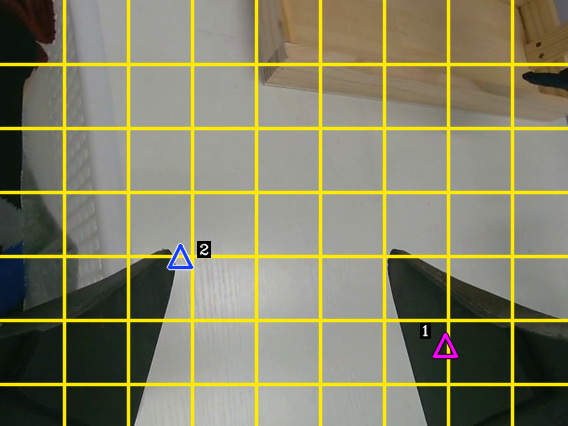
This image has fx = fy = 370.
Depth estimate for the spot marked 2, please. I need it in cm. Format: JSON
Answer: {"value_cm": 30.5}
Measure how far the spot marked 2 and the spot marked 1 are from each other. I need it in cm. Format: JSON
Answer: {"value_cm": 24.5}
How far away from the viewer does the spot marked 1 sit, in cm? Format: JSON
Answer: {"value_cm": 9.7}
